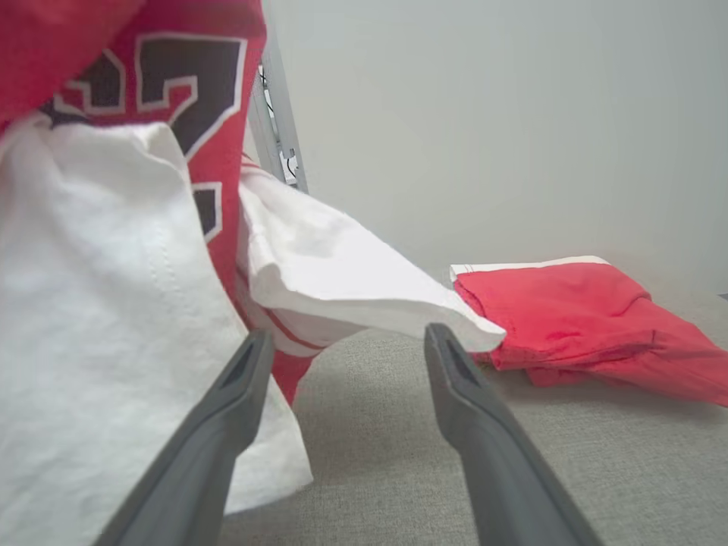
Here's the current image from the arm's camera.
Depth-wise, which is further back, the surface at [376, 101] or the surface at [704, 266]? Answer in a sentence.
The surface at [704, 266] is further.

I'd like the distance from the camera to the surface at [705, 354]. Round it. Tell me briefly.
0.21 m.

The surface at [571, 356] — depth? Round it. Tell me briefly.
Approximately 0.23 m.

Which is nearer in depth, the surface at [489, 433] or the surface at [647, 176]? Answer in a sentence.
The surface at [489, 433] is closer.

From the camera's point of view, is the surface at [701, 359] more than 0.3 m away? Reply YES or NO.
NO.

